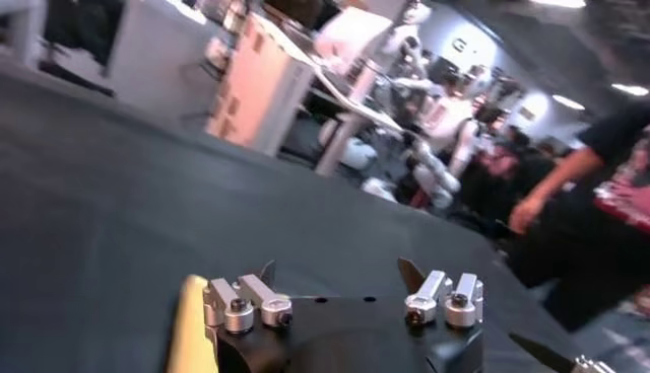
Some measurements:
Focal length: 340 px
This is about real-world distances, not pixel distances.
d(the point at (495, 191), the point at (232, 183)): 306.3 cm
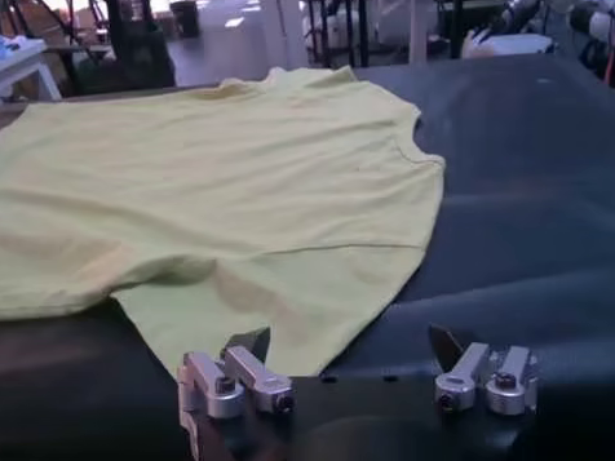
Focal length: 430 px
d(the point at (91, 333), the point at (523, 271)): 27.7 cm
